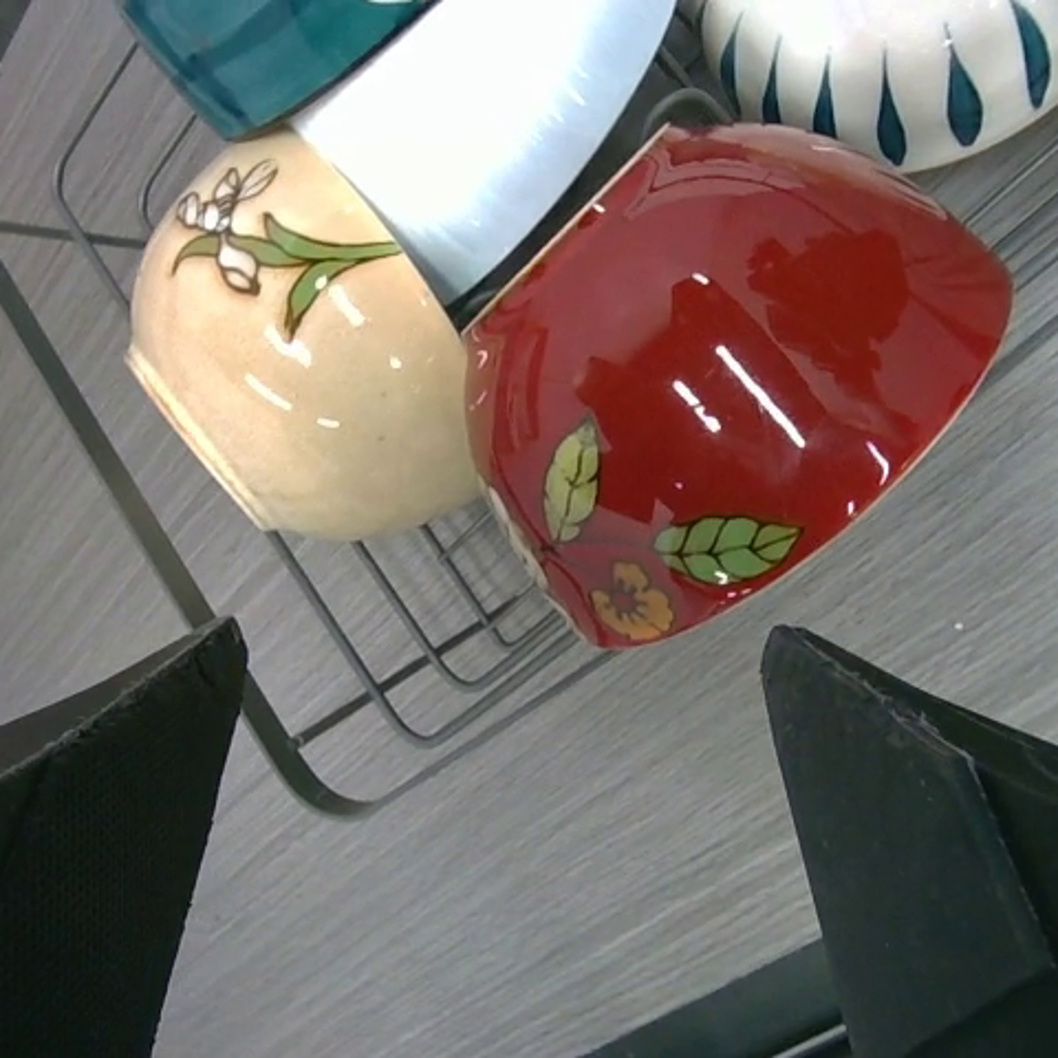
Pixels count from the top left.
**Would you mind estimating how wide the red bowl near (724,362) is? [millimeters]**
95 millimeters

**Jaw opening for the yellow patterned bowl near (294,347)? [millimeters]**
97 millimeters

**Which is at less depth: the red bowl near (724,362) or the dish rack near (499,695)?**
the red bowl

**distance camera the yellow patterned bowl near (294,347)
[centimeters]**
19.0 centimeters

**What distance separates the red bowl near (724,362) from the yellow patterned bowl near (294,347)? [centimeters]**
10.0 centimeters

